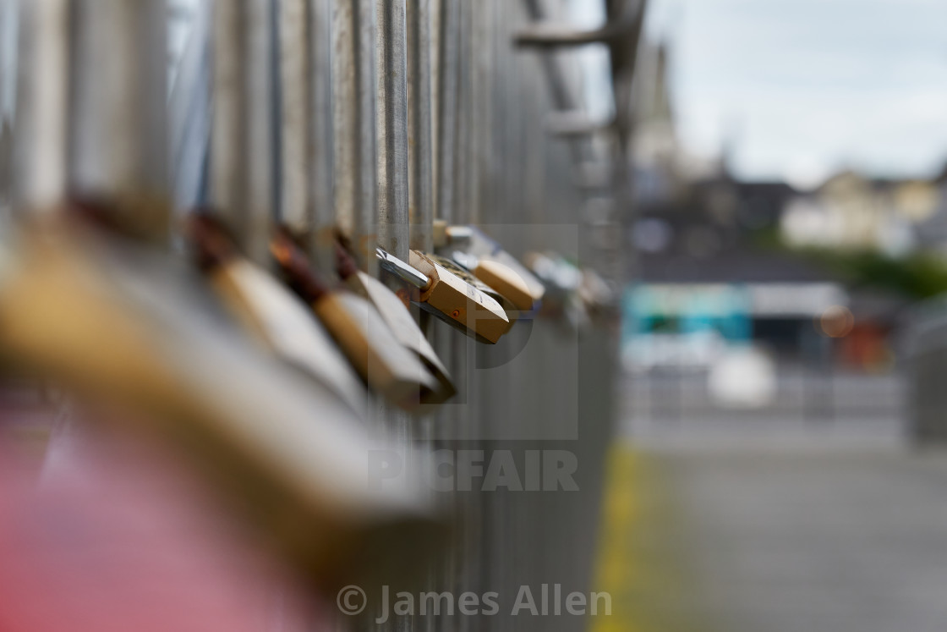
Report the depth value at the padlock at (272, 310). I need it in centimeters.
The padlock at (272, 310) sits 44 centimeters from the camera.
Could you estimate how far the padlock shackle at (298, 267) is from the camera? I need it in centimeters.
The distance between the lens and the padlock shackle at (298, 267) is 51 centimeters.
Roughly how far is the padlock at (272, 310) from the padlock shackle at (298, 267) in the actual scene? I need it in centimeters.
distance from the padlock at (272, 310) to the padlock shackle at (298, 267) is roughly 7 centimeters
